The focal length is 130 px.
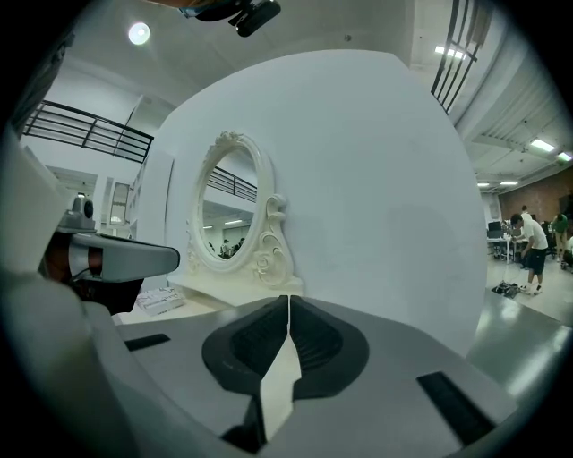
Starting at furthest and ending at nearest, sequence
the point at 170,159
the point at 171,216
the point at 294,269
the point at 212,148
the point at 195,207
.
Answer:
the point at 170,159
the point at 171,216
the point at 195,207
the point at 212,148
the point at 294,269

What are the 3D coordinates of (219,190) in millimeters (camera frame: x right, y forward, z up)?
(-361, 657, 202)

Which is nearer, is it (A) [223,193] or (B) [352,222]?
(B) [352,222]

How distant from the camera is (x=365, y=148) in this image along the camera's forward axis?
0.380 metres

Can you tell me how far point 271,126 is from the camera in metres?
0.537

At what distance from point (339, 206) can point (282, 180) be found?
23.3cm

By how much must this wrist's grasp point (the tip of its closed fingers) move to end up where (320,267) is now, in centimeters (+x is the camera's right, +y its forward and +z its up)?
(11.1, 30.8, -7.1)

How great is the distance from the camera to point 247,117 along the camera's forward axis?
2.006 feet

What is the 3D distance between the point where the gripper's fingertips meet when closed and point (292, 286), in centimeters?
33.0

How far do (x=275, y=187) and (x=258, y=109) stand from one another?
0.515 meters

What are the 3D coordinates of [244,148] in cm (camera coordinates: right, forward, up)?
(-20.2, 56.2, 38.1)

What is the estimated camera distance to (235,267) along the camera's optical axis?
499mm

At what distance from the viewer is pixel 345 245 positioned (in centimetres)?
39.2

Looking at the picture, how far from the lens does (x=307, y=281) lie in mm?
426

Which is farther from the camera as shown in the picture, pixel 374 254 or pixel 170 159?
pixel 170 159

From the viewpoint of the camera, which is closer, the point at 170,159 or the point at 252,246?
the point at 252,246

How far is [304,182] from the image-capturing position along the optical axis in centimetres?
45.9

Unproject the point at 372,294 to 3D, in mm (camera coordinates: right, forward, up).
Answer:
(250, 343, -196)

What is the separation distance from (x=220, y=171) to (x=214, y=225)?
30.3cm

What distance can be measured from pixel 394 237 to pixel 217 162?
888mm

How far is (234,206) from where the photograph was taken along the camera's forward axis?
0.604m

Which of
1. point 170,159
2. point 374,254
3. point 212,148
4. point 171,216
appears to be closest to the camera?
point 374,254

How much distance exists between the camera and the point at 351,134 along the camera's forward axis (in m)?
0.400

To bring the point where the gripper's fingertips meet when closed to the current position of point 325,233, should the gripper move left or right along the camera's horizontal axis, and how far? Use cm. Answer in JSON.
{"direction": "right", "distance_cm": 12.5}

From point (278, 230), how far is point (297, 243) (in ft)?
0.258

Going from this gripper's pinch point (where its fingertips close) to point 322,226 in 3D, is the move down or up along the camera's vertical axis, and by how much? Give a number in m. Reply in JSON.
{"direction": "up", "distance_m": 0.061}

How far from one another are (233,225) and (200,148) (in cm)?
68.6
